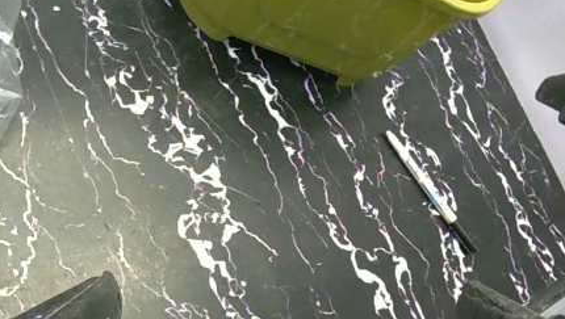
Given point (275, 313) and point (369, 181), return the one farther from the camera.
point (369, 181)
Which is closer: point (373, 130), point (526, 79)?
point (373, 130)
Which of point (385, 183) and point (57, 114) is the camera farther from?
point (385, 183)
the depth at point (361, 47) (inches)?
21 inches
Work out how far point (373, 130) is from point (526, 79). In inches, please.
12 inches
